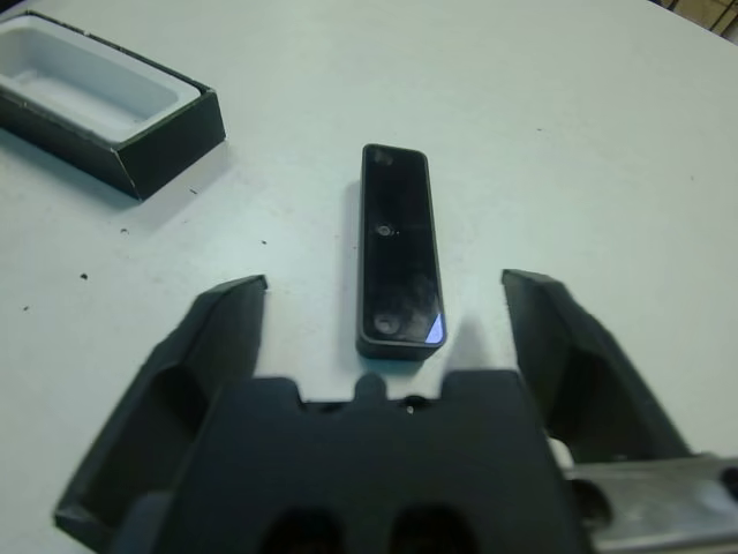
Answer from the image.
(1) Not the pixel distance, the real one: how far is pixel [174, 32] from pixel [648, 199] in centimetres? Digits only.
Solution: 30.9
(2) Need depth of pixel [10, 382] from the camera. Report lengths in centimetres. Digits only.
Solution: 9.9
(3) If you stretched a string from pixel [369, 178] straight to pixel [416, 141], how long would it be in centimetres? Digits only.
Solution: 6.9
(4) Let me know the depth of pixel [369, 178]. Report lengths in centimetres. Digits only.
Solution: 14.3
(5) Find out if pixel [174, 32] is farther than 9.3 centimetres from the camera
Return a boolean.
Solution: true
